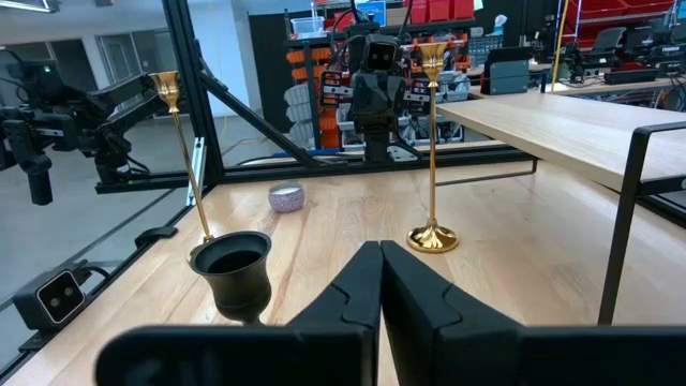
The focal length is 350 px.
In this image, the depth of point (x=580, y=238) is roughly 43.1 cm.
Along the camera's viewing axis, point (x=284, y=257) is 45.5 cm out.
Point (x=312, y=25) sits 252.5 cm from the camera.
